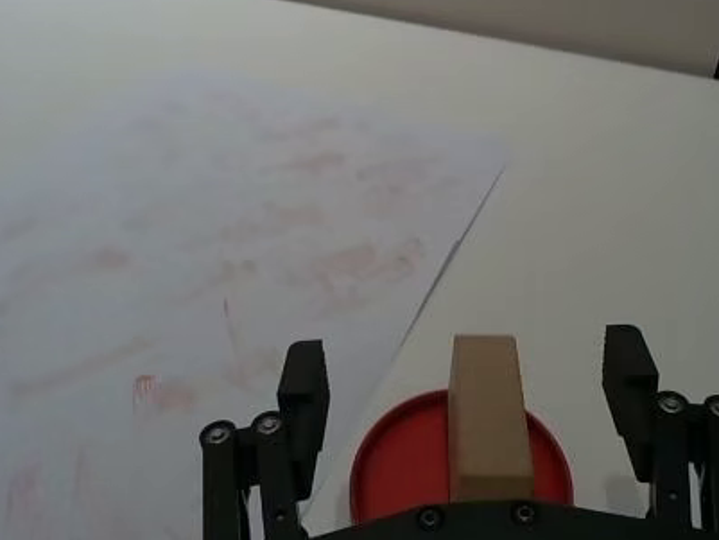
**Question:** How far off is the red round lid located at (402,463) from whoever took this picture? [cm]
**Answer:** 21.2

